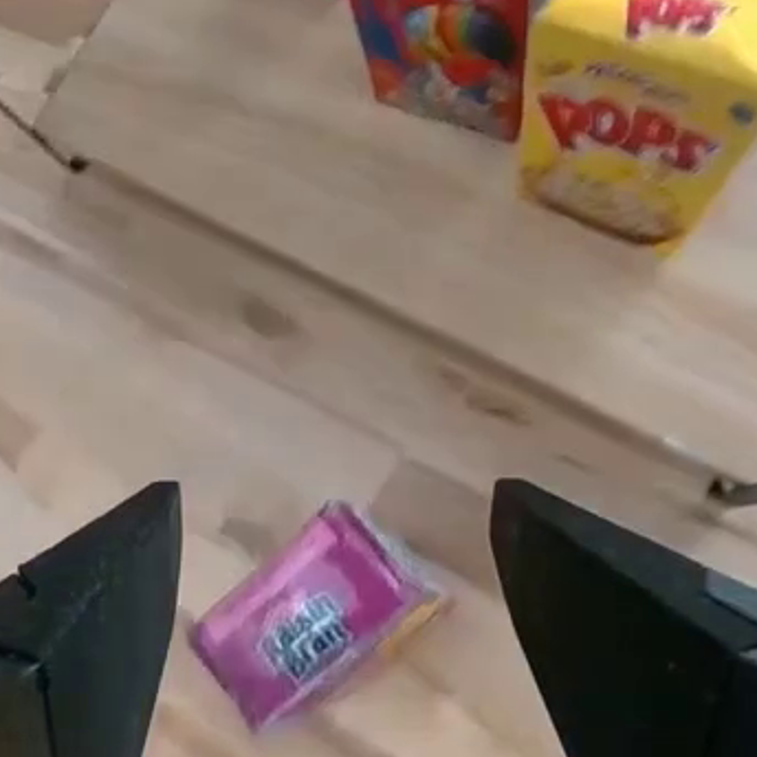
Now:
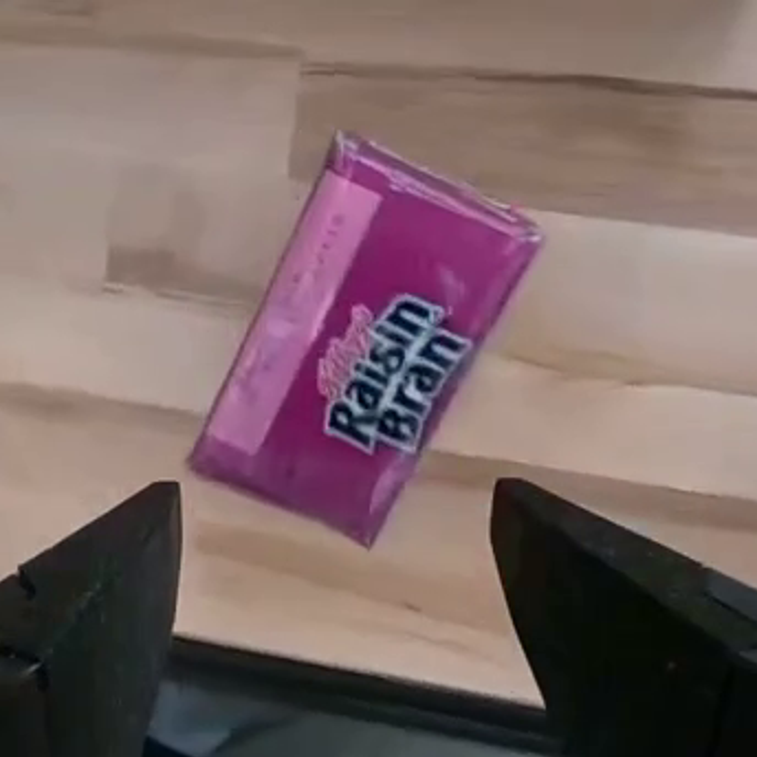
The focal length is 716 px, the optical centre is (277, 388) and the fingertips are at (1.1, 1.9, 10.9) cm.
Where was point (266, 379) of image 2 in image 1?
[241, 605]
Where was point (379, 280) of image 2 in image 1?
[317, 579]
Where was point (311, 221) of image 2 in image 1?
[301, 536]
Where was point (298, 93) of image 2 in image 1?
[391, 468]
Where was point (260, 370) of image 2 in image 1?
[241, 600]
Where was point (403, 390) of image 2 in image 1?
[304, 644]
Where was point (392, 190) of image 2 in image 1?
[344, 536]
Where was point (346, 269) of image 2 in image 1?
[303, 566]
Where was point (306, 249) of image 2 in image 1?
[292, 549]
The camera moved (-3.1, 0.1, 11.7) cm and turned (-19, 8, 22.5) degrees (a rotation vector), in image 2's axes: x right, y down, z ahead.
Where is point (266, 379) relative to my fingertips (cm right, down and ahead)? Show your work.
In image 1: (241, 605)
Lens distortion: small
Corrected for the turn = (241, 605) rotated by (19, -8, -22.5) degrees = (183, 384)
Shift in x = 183 − 266 = -83 px
Pixels from centre = 183 − 277 = -94 px
Depth = (focal length × move right − pixels from centre × move ahead) / shift = (716 × (-3.1) − (-94) × 11.7) / (-83) = (-2219.6 − (-1099.8)) / (-83) = -1119.8 / (-83) = 13.5 cm
Right of the camera = (x − centre x) × depth / focal length = (266 − 277) × 13.5 / 716 = -0.2 cm
Down from the camera = (y − centre y) × depth / focal length = (379 − 388) × 13.5 / 716 = -0.2 cm
From the fingertips = (right, down, depth) − fingertips = (-0.2, -0.2, 13.5) − (1.1, 1.9, 10.9) = (-1.3, -2.1, 2.6) cm
Would closing now pinch that exact spot? no
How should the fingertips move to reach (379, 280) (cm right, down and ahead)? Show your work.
In image 1: (317, 579)
Lens distortion: small
Corrected for the turn = (317, 579) rotated by (19, -8, -22.5) degrees = (241, 333)
Shift in x = 241 − 379 = -138 px
Pixels from centre = 241 − 277 = -36 px
Depth = (focal length × move right − pixels from centre × move ahead) / shift = (716 × (-3.1) − (-36) × 11.7) / (-138) = (-2219.6 − (-421.2)) / (-138) = -1798.4 / (-138) = 13.0 cm
Right of the camera = (x − centre x) × depth / focal length = (379 − 277) × 13.0 / 716 = 1.9 cm
Down from the camera = (y − centre y) × depth / focal length = (280 − 388) × 13.0 / 716 = -2.0 cm
From the fingertips = (right, down, depth) − fingertips = (1.9, -2.0, 13.0) − (1.1, 1.9, 10.9) = (0.8, -3.9, 2.1) cm
Would closing now pinch that exact spot? no
